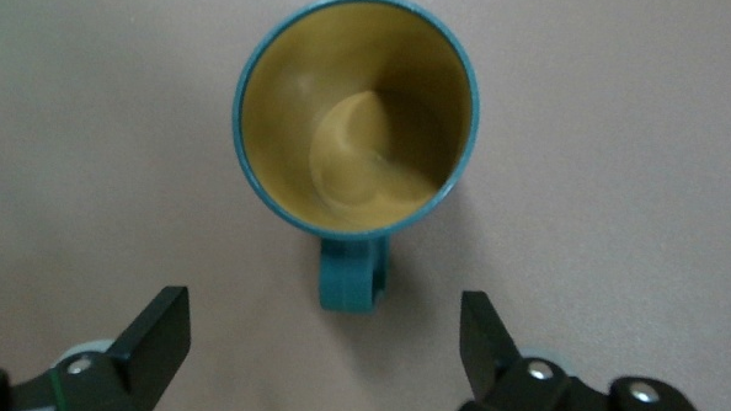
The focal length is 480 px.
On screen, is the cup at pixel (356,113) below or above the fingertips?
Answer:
above
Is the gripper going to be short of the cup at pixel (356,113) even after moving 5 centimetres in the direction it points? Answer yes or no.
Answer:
yes
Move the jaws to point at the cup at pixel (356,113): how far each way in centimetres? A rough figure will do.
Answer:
right 1 centimetre / up 7 centimetres
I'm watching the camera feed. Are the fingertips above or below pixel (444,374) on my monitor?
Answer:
above
